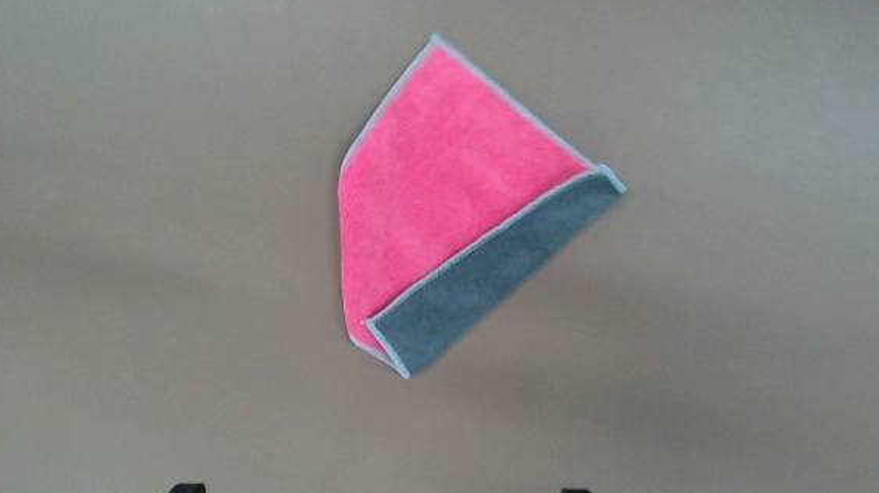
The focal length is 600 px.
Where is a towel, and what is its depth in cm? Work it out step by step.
Position in the image: (463, 193)
Edges: (351, 338), (528, 113)
Apparent size = sqrt((528 - 351)^2 + (338 - 113)^2) = 286 px
Actual size ≈ 24.0 cm
Depth = focal length * actual size / apparent size = 600 * 24.0 / 286 = 50.3 cm
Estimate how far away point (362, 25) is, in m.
0.46
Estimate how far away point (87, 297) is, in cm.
51.9
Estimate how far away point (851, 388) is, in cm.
54.4
